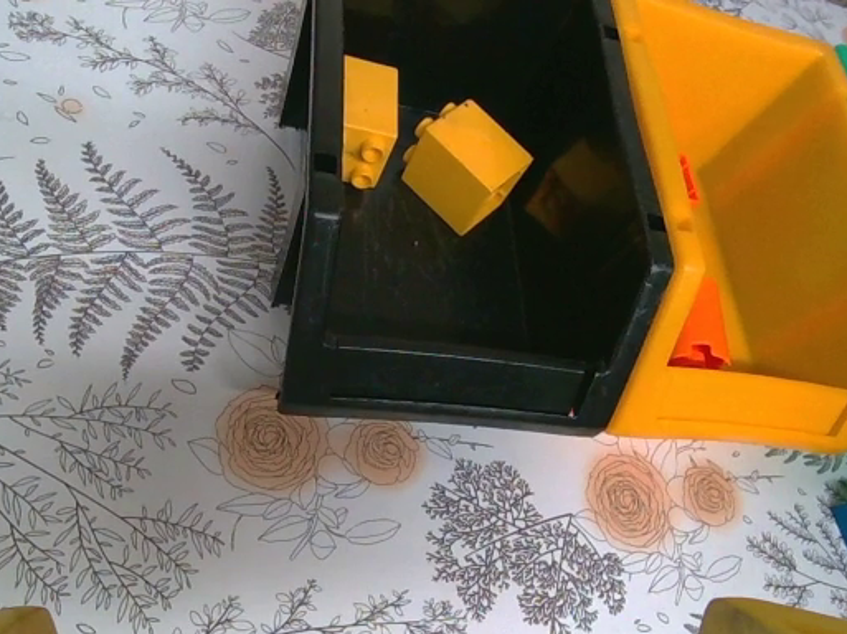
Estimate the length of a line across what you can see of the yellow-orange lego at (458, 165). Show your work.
Physical size ≈ 4.3 cm
Edge pixels: (424, 202), (497, 125)
Size in pixels = √((497 − 424)² + (202 − 125)²) = 106 px
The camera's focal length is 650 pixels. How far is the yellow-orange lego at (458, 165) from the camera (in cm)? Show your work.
Depth = focal length × physical size ÷ size in pixels = 650 × 4.3 ÷ 106 = 26.4 cm
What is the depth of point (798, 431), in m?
0.26
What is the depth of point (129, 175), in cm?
25.4
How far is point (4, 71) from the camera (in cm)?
25.6
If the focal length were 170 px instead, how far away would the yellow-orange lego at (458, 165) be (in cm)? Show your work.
Depth = focal length × physical size ÷ size in pixels = 170 × 4.3 ÷ 106 = 6.9 cm
